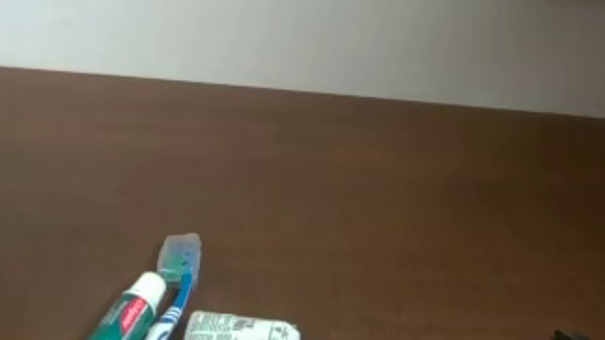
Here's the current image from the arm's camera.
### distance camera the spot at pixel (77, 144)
18.5 in

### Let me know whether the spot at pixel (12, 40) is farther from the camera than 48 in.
No

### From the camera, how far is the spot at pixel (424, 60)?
25.7 in

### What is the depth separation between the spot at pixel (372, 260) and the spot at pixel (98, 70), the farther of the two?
6.8 in

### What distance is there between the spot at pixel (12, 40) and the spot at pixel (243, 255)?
13.8 in

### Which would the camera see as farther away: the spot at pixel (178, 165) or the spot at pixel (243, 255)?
The spot at pixel (178, 165)

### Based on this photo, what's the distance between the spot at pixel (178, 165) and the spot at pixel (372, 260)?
6.6 in

